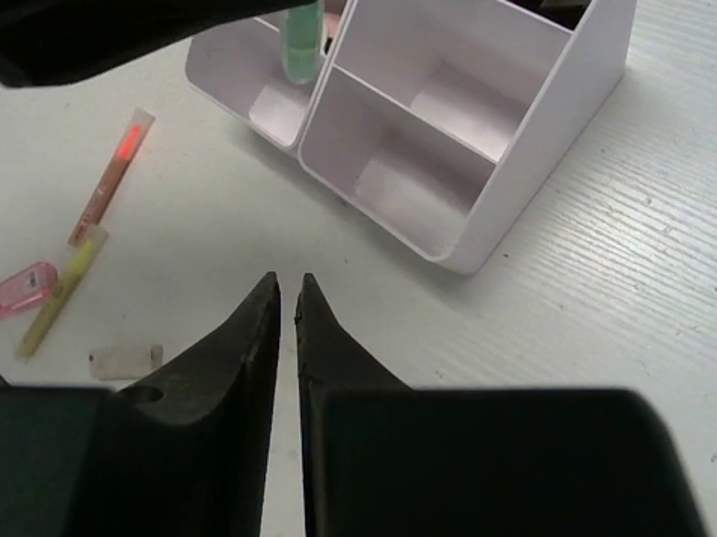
Can you tell how far the yellow stick is from the camera (cm)? Leave out the unit. 43.8
I need to center on the yellow stick. Shift left or right? left
